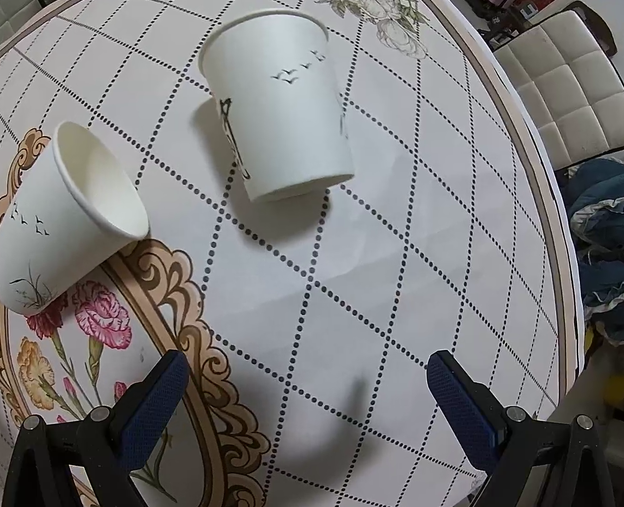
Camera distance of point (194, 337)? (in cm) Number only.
14.7

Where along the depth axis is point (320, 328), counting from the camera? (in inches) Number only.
6.5

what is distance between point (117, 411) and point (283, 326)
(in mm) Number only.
107

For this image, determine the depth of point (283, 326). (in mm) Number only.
159

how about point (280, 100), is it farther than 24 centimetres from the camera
nope

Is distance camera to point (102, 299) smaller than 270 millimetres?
yep

